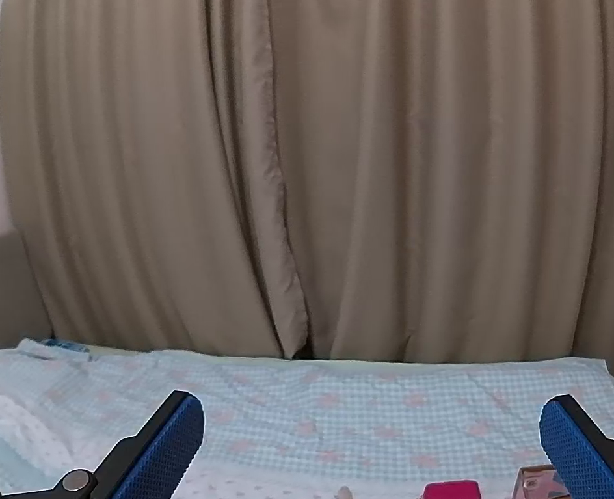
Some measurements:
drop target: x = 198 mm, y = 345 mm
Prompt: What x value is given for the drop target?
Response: The x value for the drop target is 198 mm.

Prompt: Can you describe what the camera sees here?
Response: A bed with a pale, patterned cover stands in front of long brown curtains that are drawn closed. A few items are partly visible along the bottom edge, including a bright pink one and a boxy one with a brownish-pink rim. Two blue-padded gripper fingers reach in from the lower left and right.

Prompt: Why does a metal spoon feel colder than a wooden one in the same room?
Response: Metal conducts heat away from your hand faster than wood does.

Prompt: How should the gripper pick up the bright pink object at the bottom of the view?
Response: Move so that the whole object is in view, then close the fingers gently on opposite sides of it and lift slowly.

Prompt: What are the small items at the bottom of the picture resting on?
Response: A bed with a patterned cover

Prompt: is the camera less than 1.7 meters away from the spot at (104, 318)
Response: yep

